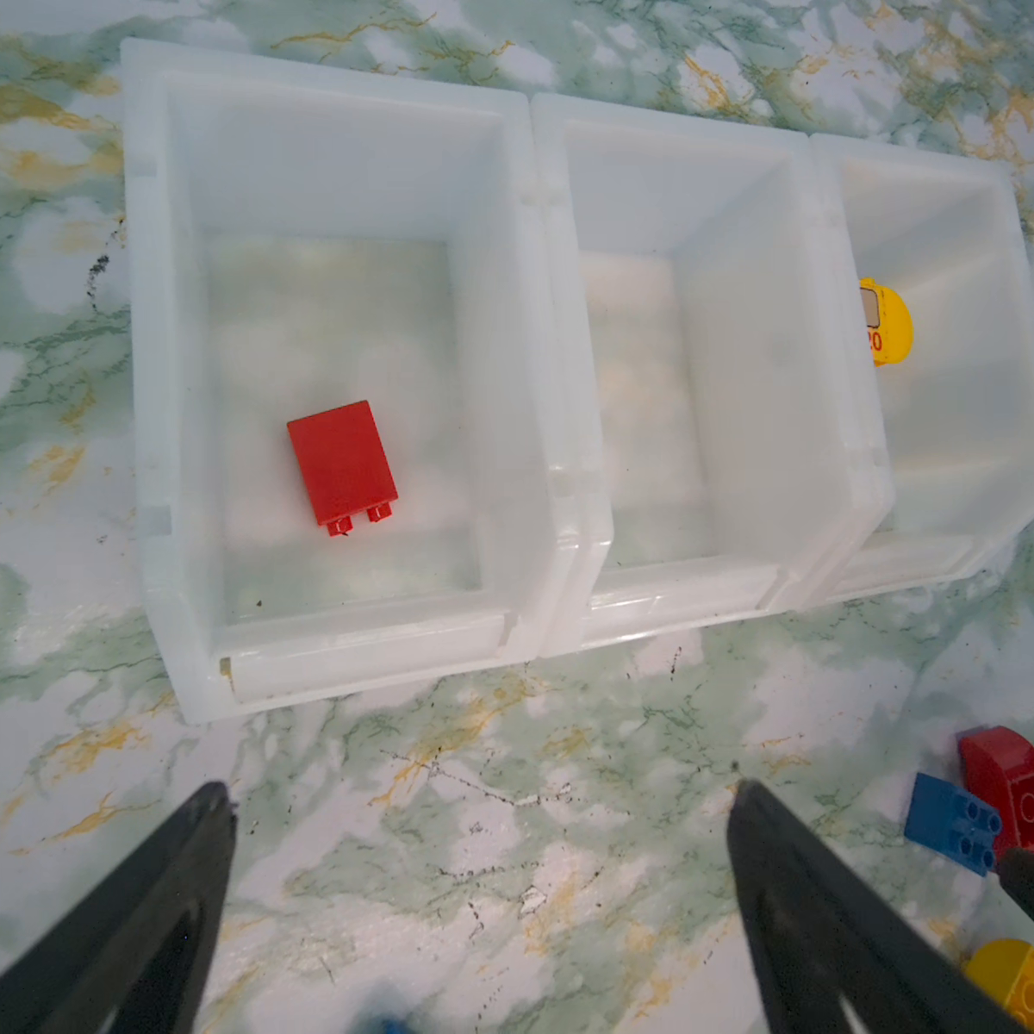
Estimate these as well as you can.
Query: Would tapping the red brick located at (343, 464) from the right move it closer to the middle of the image?
Result: No
Query: Someone sharing the camera's viewpoint is told to glance toward the red brick located at (343, 464). With 12 o'clock straight ahead, should they glance nearer 9 o'clock or 3 o'clock?
Result: 9 o'clock
